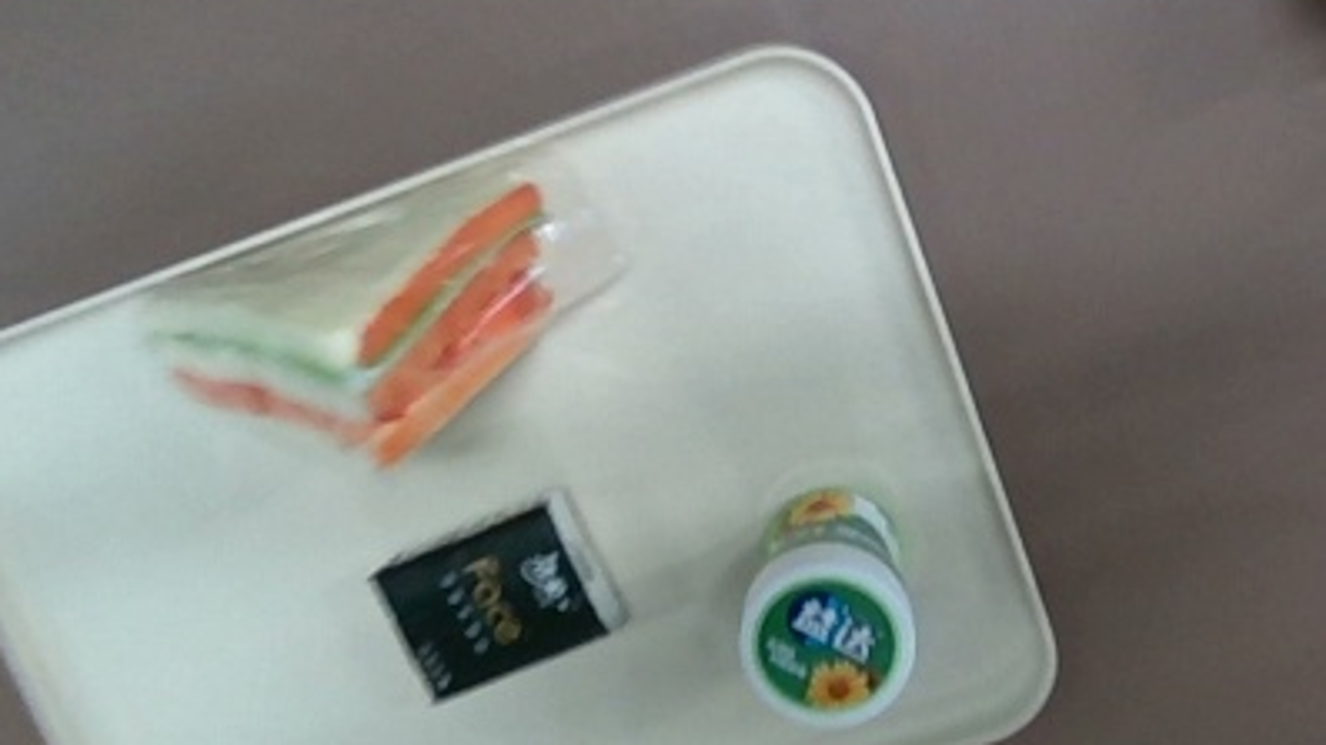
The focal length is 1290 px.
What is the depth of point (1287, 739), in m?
0.486
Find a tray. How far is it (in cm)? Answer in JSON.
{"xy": [168, 556], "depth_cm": 49.2}
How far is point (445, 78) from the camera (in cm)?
45.4
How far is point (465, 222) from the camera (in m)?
0.422
